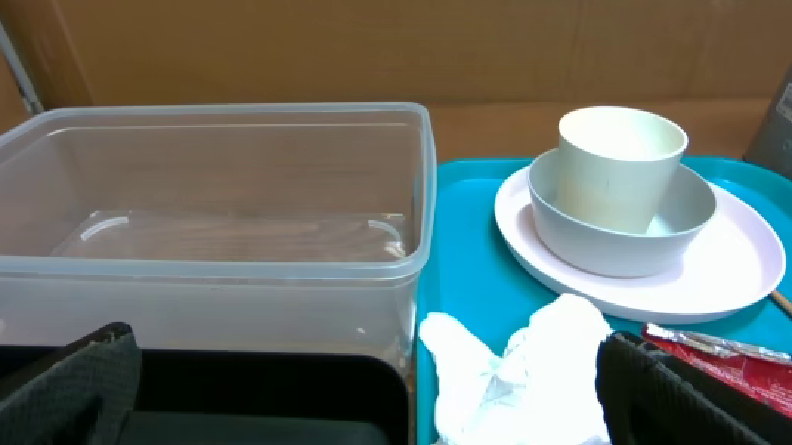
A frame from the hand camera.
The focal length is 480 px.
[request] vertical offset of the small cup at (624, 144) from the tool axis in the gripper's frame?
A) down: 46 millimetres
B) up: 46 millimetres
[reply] A
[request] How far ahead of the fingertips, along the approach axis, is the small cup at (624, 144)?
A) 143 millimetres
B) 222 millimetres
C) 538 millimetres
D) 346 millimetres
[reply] B
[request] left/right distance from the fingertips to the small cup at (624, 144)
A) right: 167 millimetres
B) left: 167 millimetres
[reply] A
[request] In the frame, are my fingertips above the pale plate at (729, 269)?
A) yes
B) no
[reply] B
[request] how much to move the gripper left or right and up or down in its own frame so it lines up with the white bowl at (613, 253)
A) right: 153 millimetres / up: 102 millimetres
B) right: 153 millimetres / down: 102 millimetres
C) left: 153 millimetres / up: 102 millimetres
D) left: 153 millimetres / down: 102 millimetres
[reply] B
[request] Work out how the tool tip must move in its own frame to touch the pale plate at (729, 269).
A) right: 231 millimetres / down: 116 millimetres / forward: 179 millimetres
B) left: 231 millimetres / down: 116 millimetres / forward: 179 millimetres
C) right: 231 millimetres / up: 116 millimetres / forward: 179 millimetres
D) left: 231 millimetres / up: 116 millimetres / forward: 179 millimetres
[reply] A
